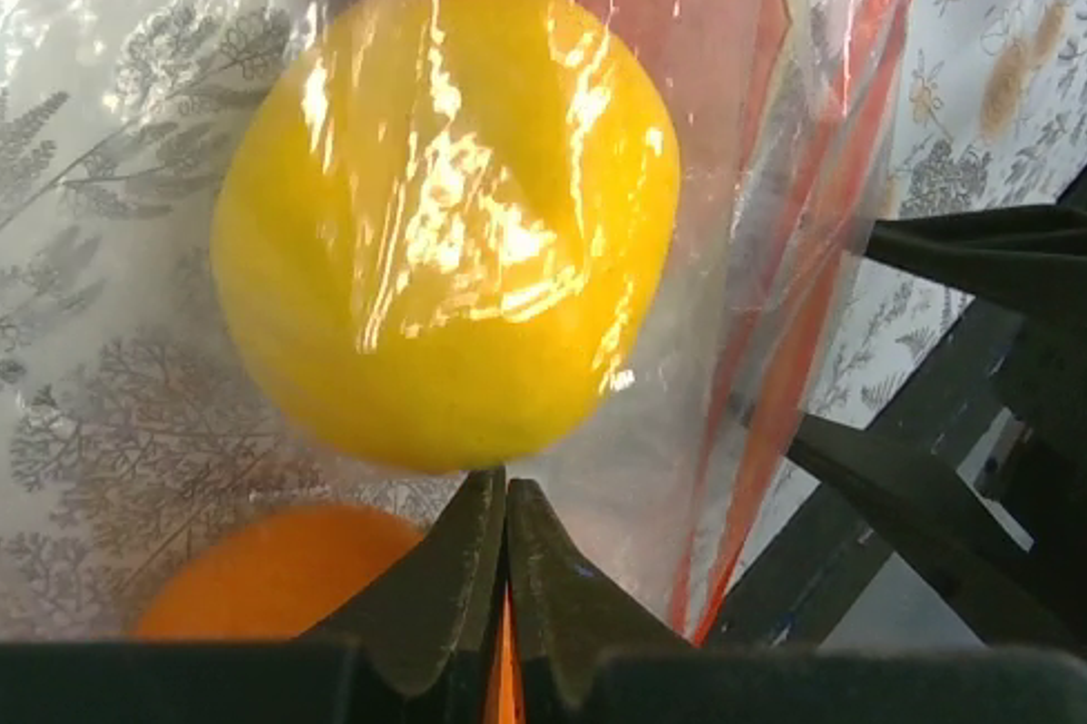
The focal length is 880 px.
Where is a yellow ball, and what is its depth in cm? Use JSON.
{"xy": [444, 223], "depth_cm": 12.5}
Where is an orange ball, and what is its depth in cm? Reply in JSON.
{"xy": [286, 571], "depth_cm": 14.9}
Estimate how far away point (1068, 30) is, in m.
0.396
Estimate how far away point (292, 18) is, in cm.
14.8
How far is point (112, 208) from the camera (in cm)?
13.9
